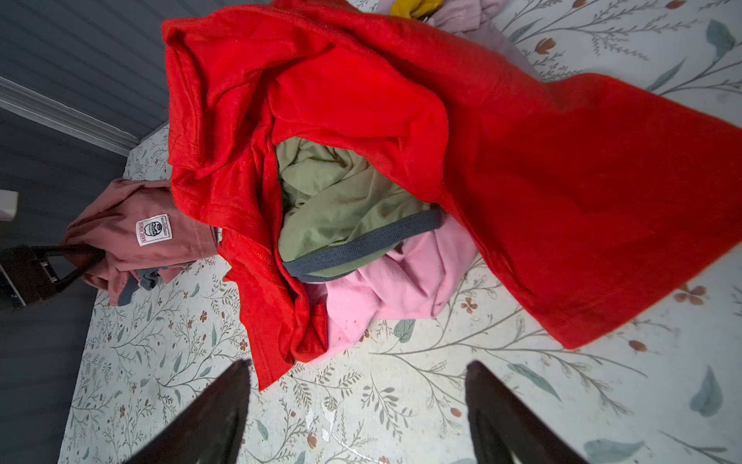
Which direction, left or right, aligns the end effector with the bubblegum-pink cloth @ x=402, y=281?
[A] right
[B] left
[A] right

How far in front of the tool tip does the bubblegum-pink cloth @ x=402, y=281 sit along the gripper's pointing direction, ignoring sideways offset?
[A] 3.3 cm
[B] 1.7 cm
[C] 11.7 cm
[D] 6.2 cm
[C] 11.7 cm

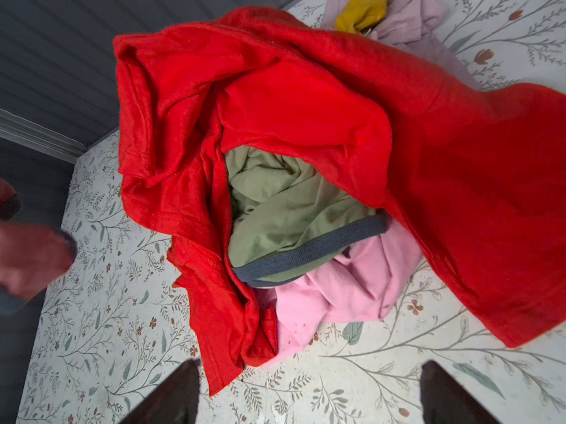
Which direction, left or right, aligns the end effector with the big bright red garment @ x=454, y=168?
[A] left
[B] right
[B] right

How far in front of the tool tip does the big bright red garment @ x=454, y=168 sit along the gripper's pointing direction, ignoring sideways offset?
[A] 15.5 cm
[B] 26.0 cm
[A] 15.5 cm

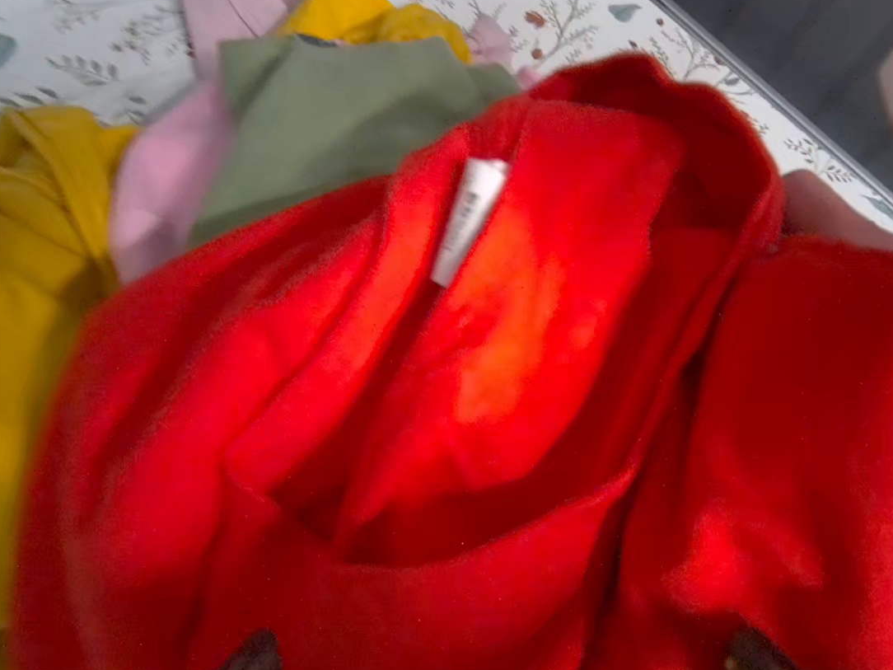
How far in front of the tool tip does the white label @ x=468, y=217 sit along the gripper's pointing direction, ignoring sideways offset?
[A] 10.7 cm
[B] 33.2 cm
[C] 18.8 cm
[D] 6.1 cm
[D] 6.1 cm

